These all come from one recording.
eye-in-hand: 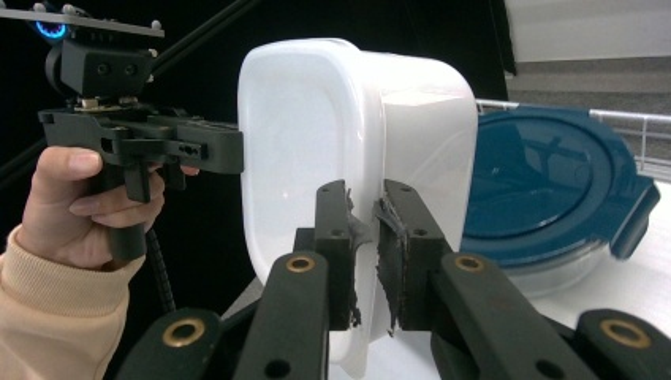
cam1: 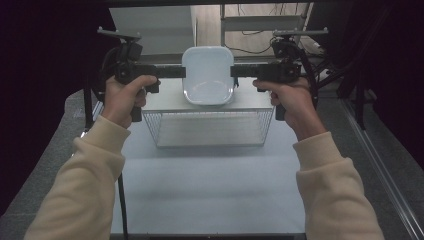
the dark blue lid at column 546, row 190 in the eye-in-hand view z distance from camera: 216 millimeters
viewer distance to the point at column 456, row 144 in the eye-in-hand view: 163 millimeters
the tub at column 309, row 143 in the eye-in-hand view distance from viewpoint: 151 millimeters
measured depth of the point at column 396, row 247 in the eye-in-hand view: 86 millimeters
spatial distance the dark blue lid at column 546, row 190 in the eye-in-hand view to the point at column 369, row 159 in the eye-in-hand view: 163 millimeters
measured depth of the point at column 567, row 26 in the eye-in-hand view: 1591 millimeters
